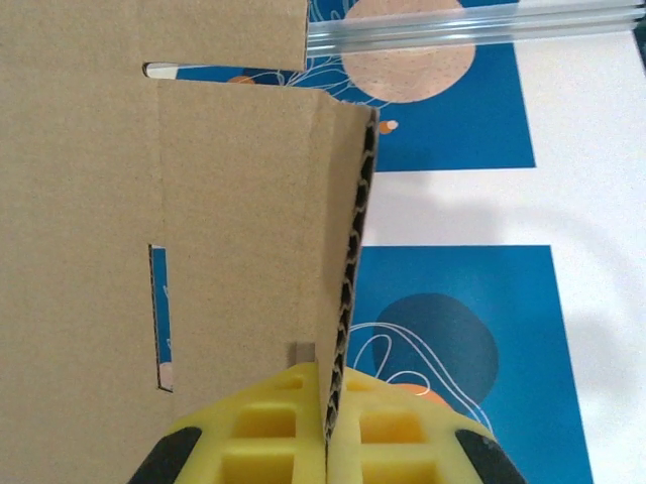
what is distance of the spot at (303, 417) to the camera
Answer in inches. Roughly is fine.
3 in

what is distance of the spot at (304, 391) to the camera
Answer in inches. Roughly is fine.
3 in

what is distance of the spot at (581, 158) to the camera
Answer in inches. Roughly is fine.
23 in

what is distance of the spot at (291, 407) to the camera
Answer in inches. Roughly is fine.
3 in

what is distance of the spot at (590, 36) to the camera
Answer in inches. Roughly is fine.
26 in

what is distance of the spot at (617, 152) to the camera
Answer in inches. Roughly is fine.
23 in

